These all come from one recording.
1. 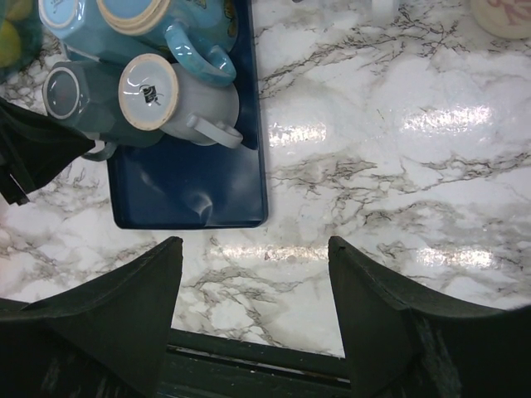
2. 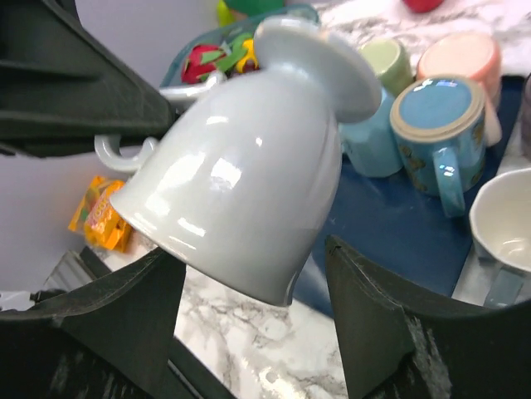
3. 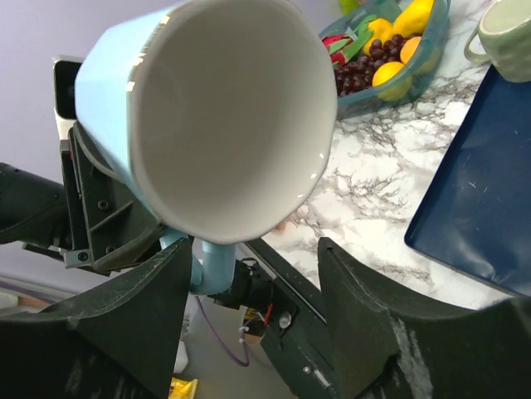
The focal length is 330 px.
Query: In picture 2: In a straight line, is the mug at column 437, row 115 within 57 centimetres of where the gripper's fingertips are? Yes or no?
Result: Yes
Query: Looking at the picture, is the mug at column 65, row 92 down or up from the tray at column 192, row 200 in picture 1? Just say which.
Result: up
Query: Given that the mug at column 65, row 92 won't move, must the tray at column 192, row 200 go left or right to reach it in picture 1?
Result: left
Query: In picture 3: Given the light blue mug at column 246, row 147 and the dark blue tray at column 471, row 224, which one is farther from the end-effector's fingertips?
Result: dark blue tray
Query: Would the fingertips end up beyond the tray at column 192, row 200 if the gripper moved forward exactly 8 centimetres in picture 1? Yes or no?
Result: No
